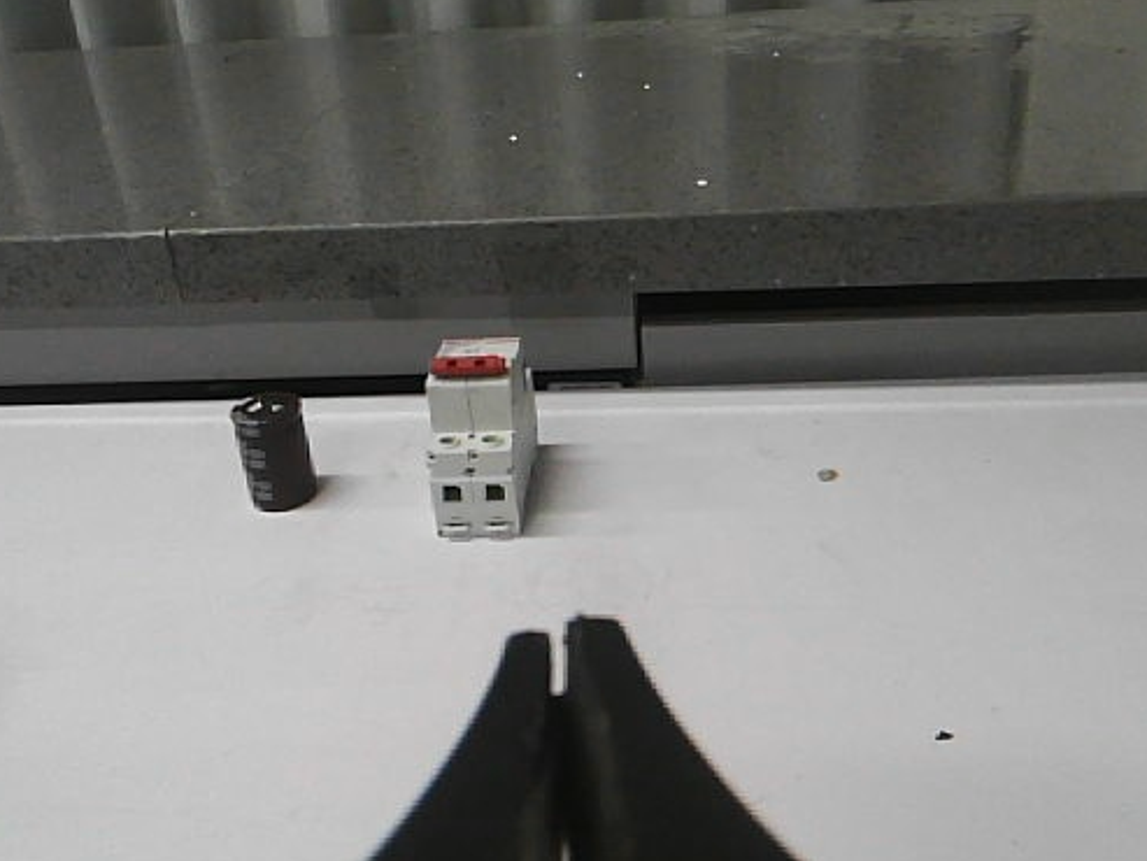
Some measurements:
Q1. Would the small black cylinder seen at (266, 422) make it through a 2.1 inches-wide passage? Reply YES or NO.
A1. YES

